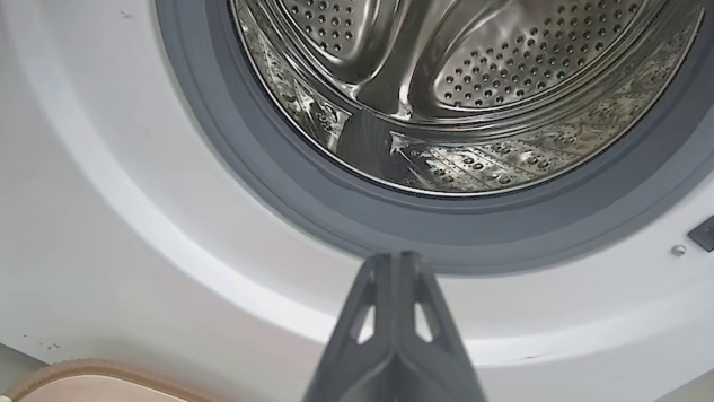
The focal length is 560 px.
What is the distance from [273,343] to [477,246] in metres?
0.182

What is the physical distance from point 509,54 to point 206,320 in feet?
1.607

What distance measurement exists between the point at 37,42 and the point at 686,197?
403 millimetres

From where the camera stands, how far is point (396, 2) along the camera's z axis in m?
0.673

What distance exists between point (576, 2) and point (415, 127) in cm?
25.0

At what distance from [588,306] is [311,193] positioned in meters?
0.219

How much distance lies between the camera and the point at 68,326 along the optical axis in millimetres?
481

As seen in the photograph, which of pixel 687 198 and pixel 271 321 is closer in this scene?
pixel 687 198

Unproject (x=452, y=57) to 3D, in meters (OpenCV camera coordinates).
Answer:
(0.121, -0.181, 0.707)

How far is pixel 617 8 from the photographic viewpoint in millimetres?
653

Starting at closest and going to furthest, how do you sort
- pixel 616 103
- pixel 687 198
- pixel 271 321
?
pixel 687 198, pixel 271 321, pixel 616 103

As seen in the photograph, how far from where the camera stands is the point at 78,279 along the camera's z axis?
0.440 meters

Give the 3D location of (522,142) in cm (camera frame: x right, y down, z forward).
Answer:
(21.2, -7.4, 70.4)

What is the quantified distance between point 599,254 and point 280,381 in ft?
0.920

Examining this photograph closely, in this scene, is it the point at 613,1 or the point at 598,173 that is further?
the point at 613,1

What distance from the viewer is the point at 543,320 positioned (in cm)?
41.1

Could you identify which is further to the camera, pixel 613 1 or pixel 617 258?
pixel 613 1

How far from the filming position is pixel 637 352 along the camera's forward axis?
15.23 inches

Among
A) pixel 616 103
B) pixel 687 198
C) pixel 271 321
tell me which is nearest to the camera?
pixel 687 198

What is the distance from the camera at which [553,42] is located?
68.6 cm

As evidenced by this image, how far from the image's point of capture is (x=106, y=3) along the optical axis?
329 millimetres

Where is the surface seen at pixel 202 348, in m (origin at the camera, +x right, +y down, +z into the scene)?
(-0.127, 0.122, 0.465)

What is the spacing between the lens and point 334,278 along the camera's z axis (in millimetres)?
421
